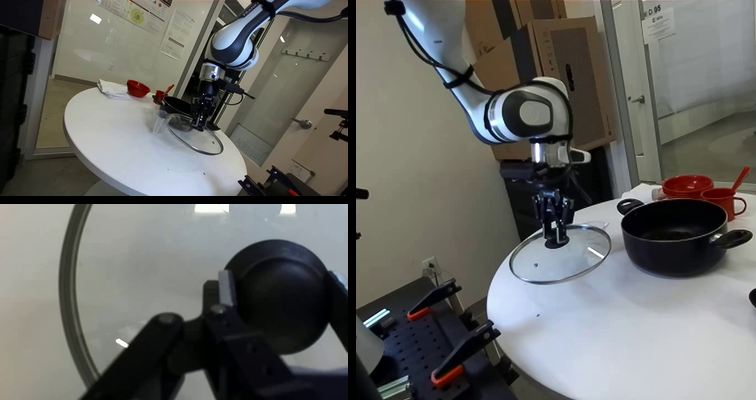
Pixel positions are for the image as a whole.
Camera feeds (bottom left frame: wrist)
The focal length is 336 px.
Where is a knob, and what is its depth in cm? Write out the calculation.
Location: (282, 295)
Edge pixels: (268, 240), (300, 351)
Apparent span = √((300 - 268)² + (351 - 240)²) = 116 px
Real span ≈ 5.6 cm
Depth = focal length × real span / apparent span = 336 × 5.6 / 116 = 16.2 cm
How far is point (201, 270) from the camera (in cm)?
30.2
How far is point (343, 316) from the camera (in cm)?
14.5
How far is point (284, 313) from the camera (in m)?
0.154
